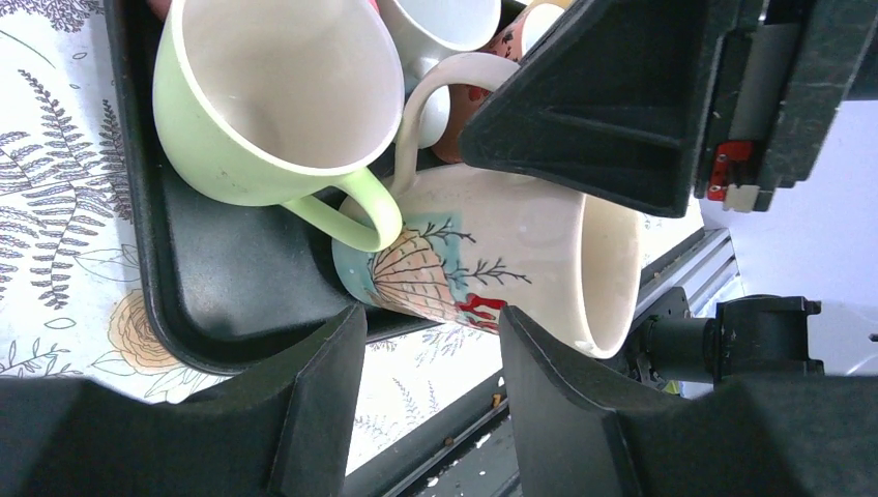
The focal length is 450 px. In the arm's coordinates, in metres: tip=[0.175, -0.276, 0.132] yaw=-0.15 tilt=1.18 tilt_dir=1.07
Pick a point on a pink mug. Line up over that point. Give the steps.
Pink mug: pixel (522, 33)
Going straight down, the gripper lands at: (295, 318)
Gap right in the image: about 0.070 m
Gap up in the image: about 0.146 m
Image right, in the arm's axes = (cos(yaw), sin(yaw)) = (cos(-0.15), sin(-0.15)) = (0.989, -0.149)
Image up, in the arm's axes = (-sin(yaw), cos(yaw)) = (0.149, 0.989)
Move = gap right * image right + gap up * image up = 0.070 * (0.989, -0.149) + 0.146 * (0.149, 0.989) = (0.091, 0.134) m
Goal = tip + move = (0.175, -0.276) + (0.091, 0.134) = (0.266, -0.142) m
Distance to move = sqrt(0.091^2 + 0.134^2) = 0.162 m
Lined up before the move (within 0.02 m)? 0.162 >= 0.02, so no
